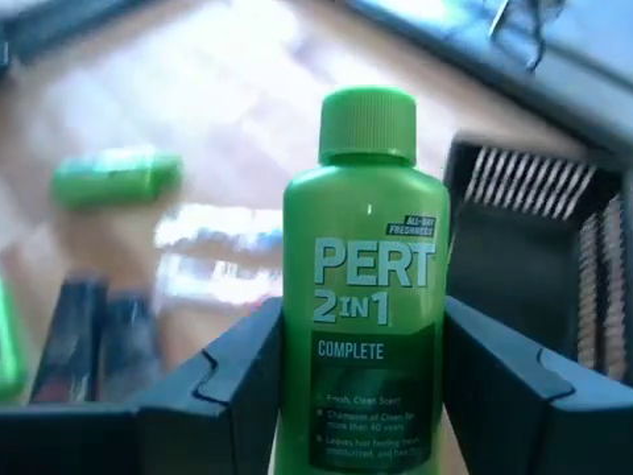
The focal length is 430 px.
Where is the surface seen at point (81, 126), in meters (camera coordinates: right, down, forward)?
(-0.221, -0.105, 0.403)

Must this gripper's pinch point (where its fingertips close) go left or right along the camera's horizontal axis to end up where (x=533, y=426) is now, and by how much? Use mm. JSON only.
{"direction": "right", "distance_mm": 20}

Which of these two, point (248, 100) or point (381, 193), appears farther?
point (248, 100)

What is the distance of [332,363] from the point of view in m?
0.08

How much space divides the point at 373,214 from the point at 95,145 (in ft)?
1.24

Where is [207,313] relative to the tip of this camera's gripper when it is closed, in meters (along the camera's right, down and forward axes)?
(-0.086, 0.034, 0.184)

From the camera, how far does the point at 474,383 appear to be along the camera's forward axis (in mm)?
80

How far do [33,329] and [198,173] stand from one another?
0.541 feet

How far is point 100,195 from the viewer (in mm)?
339

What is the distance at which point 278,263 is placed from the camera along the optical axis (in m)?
0.31

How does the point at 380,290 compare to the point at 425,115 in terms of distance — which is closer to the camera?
the point at 380,290

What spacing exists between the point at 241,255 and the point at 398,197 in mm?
237

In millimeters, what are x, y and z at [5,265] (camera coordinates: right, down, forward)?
(-237, 22, 327)

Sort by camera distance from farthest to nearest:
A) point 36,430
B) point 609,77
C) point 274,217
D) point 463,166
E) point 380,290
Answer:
point 609,77 > point 274,217 > point 463,166 > point 380,290 > point 36,430

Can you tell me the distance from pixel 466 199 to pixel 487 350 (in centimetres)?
25.5

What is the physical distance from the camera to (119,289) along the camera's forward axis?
309mm

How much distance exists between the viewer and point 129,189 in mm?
336

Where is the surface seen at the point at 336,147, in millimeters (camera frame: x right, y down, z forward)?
(4, -19, 91)

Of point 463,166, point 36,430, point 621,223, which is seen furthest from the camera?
point 463,166

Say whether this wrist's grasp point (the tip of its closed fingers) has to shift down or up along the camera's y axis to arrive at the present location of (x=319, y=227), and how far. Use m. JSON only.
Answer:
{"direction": "up", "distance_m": 0.020}

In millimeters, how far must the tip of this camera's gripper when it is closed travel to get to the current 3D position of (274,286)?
190

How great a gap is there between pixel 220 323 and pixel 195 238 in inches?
2.84

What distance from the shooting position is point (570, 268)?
285 millimetres

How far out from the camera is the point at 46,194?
0.36 metres

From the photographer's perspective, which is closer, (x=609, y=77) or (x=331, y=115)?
(x=331, y=115)

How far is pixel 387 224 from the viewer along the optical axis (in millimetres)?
84

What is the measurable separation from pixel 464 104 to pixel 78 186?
1.086 feet
